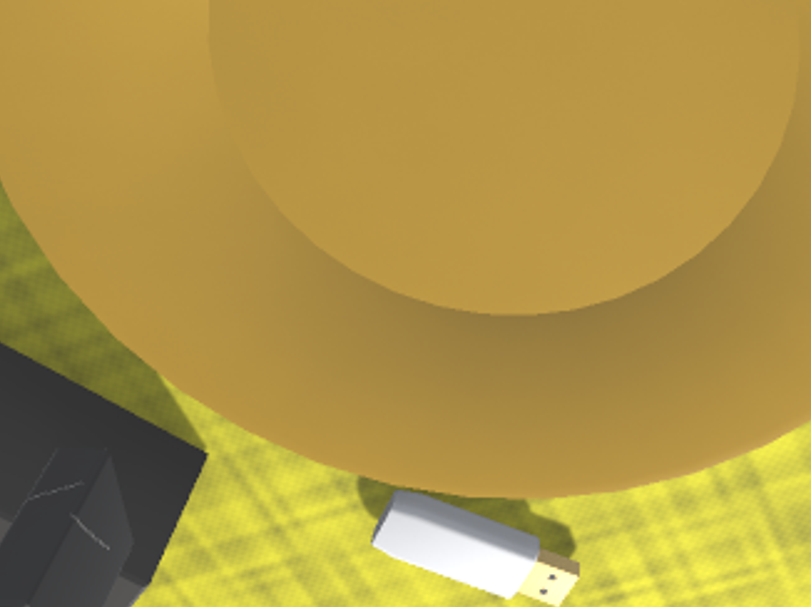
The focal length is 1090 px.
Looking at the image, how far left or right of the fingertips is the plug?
28 mm to the left
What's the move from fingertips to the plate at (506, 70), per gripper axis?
17 mm to the left, 8 mm up, 100 mm forward
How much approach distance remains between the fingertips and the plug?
95 mm
